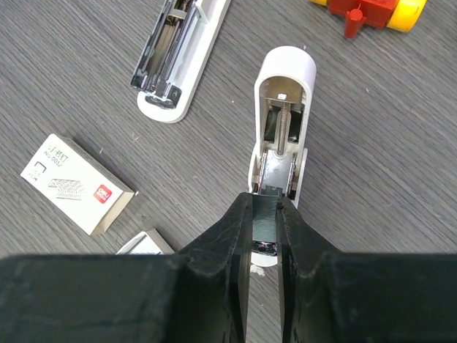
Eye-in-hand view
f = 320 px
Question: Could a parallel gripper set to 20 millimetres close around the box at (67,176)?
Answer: No

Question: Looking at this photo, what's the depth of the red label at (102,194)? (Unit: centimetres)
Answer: Close to 17.2 centimetres.

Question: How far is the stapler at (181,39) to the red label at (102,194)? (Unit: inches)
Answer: It comes to 3.7 inches.

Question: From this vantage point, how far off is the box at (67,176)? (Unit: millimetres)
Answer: I'd say 174 millimetres.

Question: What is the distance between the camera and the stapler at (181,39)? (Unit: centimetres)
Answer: Looks like 16.5 centimetres.

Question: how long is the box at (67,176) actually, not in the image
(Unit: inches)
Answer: Looks like 2.2 inches.

